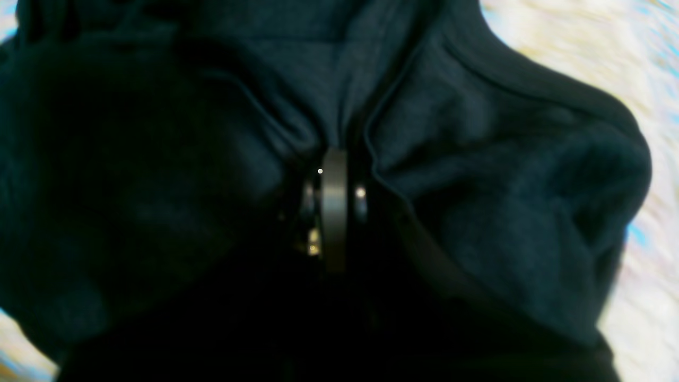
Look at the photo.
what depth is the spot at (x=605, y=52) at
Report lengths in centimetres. 11.7 cm.
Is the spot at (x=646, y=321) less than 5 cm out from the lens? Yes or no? No.
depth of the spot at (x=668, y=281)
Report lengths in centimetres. 11.2 cm.
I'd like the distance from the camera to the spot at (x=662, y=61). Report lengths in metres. 0.121 m.
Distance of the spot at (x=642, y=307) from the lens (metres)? 0.109 m.
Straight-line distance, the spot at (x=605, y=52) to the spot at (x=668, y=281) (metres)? 0.095 m.
